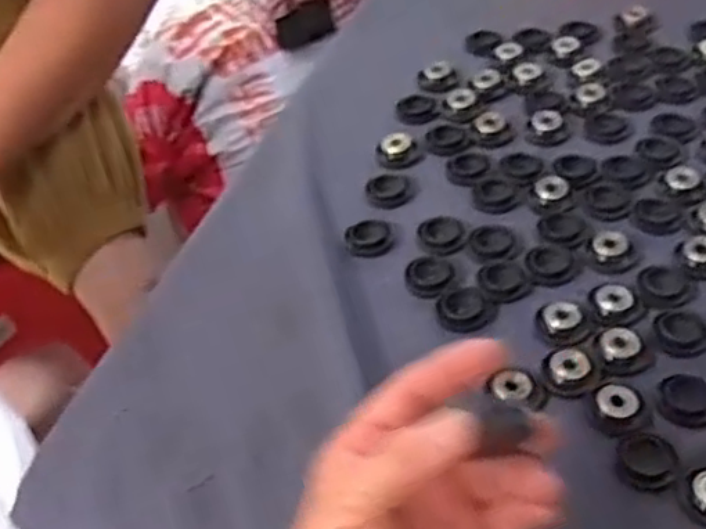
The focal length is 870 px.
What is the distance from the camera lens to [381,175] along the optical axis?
0.63m

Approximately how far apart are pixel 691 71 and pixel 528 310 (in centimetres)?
28.7

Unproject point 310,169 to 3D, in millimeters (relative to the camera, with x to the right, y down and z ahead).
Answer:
(-31, -68, 637)

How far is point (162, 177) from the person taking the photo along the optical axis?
1135mm

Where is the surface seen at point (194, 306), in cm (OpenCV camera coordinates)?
(-9.9, 2.7, 54.8)

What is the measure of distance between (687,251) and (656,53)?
23.8 centimetres

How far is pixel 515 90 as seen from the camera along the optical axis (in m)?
0.69

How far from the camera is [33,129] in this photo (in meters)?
0.64

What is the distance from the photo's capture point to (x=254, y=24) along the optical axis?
43.56 inches

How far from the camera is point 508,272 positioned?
555 millimetres

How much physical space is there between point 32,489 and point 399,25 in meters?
0.50

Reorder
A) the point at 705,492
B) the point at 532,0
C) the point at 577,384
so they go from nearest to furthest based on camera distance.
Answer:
the point at 705,492 → the point at 577,384 → the point at 532,0

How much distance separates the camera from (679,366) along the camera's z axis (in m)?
0.49

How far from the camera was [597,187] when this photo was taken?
608mm

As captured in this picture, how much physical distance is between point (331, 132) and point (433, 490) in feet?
1.25

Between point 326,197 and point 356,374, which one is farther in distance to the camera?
point 326,197

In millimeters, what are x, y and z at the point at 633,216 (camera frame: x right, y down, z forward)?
(186, -31, 578)

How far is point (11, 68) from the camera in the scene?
615mm

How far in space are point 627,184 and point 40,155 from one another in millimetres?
434

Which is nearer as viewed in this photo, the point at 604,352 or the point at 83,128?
the point at 604,352

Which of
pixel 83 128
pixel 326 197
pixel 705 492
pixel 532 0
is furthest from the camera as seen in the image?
pixel 532 0

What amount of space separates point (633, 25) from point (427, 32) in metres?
0.17
